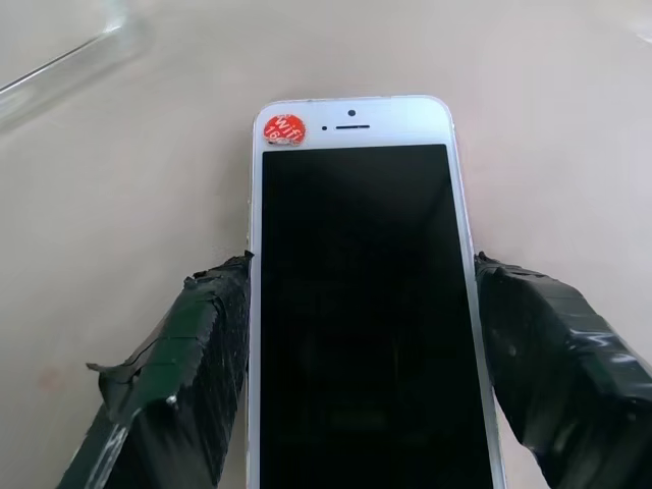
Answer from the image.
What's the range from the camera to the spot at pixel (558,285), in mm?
72 mm.

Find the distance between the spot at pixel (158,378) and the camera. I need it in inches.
2.2 in.

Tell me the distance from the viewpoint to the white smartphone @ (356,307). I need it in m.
0.095 m.

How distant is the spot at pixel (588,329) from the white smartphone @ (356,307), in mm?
47 mm.

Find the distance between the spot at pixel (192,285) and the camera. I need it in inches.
3.2 in.

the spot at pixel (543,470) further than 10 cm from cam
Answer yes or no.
No.

